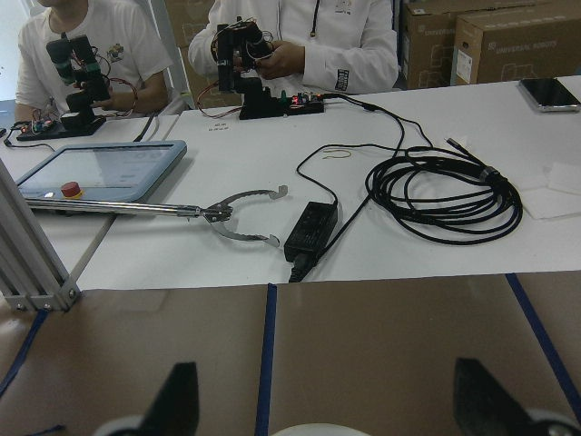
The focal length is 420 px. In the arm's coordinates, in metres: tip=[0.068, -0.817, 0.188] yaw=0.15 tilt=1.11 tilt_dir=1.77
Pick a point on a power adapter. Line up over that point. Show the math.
Power adapter: at (307, 240)
Going straight down, the gripper lands: below the picture
Gap right in the picture ~ -0.011 m
Gap up in the picture ~ 0.355 m
Picture right, in the arm's axes = (cos(yaw), sin(yaw)) = (cos(0.15), sin(0.15)) = (0.989, 0.149)
Picture up, in the arm's axes = (-sin(yaw), cos(yaw)) = (-0.149, 0.989)
Move = gap right * picture right + gap up * picture up = -0.011 * (0.989, 0.149) + 0.355 * (-0.149, 0.989) = (-0.064, 0.349) m
Goal = tip + move = (0.068, -0.817) + (-0.064, 0.349) = (0.004, -0.468) m
Distance to move = sqrt((-0.064)**2 + 0.349**2) = 0.355 m
Lined up before the move (within 0.02 m)? 0.355 >= 0.02, so no
